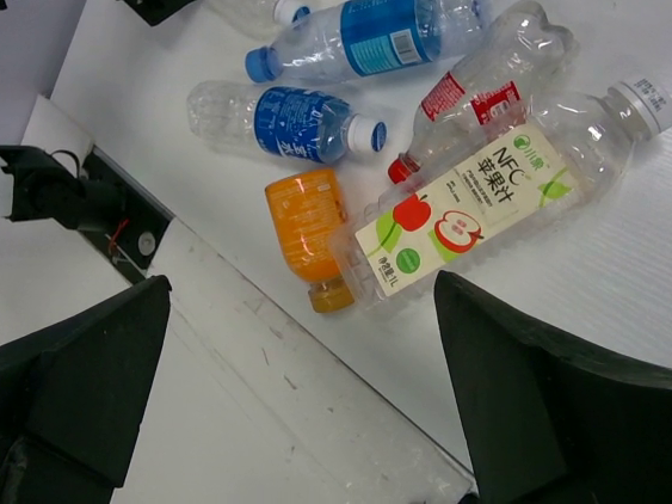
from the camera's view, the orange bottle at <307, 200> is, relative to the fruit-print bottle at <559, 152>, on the left.
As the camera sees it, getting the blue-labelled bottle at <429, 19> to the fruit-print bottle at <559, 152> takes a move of 2.3 in to the right, 4.3 in down and 2.9 in back.
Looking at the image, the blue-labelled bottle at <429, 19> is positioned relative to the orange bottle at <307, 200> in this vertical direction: up.
